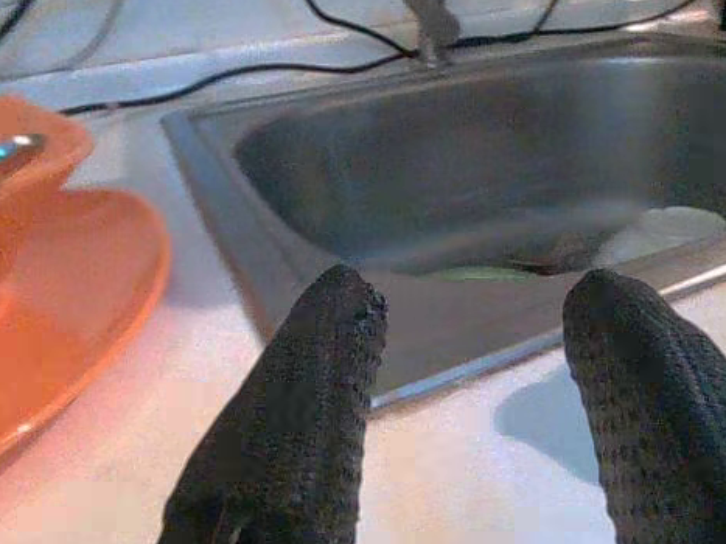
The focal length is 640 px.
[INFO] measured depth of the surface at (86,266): 26.1 centimetres
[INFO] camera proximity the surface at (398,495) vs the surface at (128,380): the surface at (398,495)
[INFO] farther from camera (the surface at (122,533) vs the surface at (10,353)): the surface at (10,353)
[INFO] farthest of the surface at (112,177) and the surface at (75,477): the surface at (112,177)
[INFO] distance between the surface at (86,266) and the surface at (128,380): 7.6 centimetres
